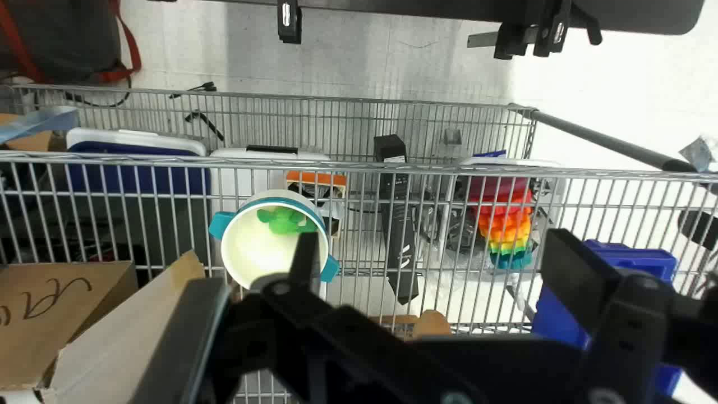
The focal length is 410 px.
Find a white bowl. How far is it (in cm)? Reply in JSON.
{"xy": [250, 253], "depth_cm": 51.9}
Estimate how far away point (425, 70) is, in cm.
120.6
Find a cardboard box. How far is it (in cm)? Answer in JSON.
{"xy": [50, 320], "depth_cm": 43.1}
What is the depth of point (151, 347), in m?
0.46
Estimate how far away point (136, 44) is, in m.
1.11
